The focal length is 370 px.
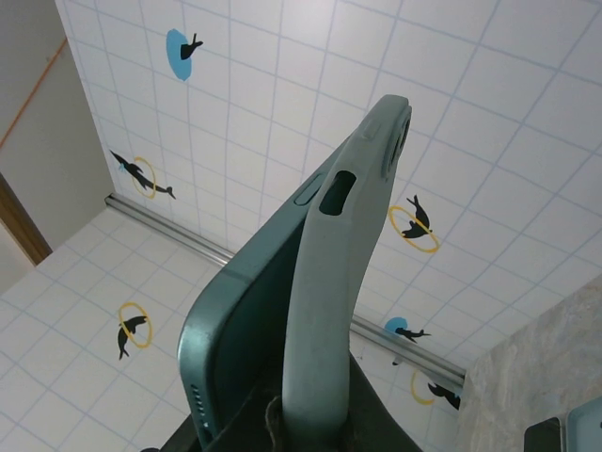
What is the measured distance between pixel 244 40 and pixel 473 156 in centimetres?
34.8

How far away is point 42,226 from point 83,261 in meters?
1.538

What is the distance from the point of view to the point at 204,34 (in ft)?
1.736

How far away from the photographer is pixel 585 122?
39.1 cm

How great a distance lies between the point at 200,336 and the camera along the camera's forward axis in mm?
71

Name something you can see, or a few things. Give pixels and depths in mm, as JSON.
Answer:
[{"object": "phone case", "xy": [328, 282], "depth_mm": 69}]

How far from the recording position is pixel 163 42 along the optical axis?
0.572m

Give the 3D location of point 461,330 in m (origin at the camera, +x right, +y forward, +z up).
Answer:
(0.305, 0.712, -0.201)

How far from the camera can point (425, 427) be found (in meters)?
0.740

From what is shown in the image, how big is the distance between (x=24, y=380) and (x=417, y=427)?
76.3cm

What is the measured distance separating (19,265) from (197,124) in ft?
6.632

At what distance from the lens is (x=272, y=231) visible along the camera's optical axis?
8.9cm

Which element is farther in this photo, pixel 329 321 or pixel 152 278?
pixel 152 278

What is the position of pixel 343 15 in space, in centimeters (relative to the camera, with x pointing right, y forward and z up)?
(4.6, 42.9, 24.8)

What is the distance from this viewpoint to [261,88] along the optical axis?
54.9cm

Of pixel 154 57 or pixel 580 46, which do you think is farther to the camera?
pixel 154 57

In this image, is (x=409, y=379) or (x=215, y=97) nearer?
(x=215, y=97)

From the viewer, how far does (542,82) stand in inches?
15.14
